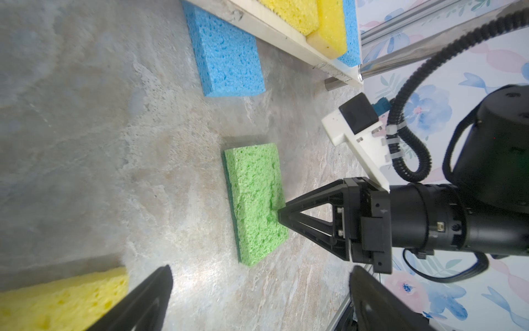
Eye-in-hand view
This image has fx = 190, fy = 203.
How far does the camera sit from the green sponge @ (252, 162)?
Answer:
Estimated at 196 millimeters.
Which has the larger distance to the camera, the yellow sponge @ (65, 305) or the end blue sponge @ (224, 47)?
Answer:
It would be the end blue sponge.
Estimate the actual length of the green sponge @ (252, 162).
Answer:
Looks like 114 millimeters.
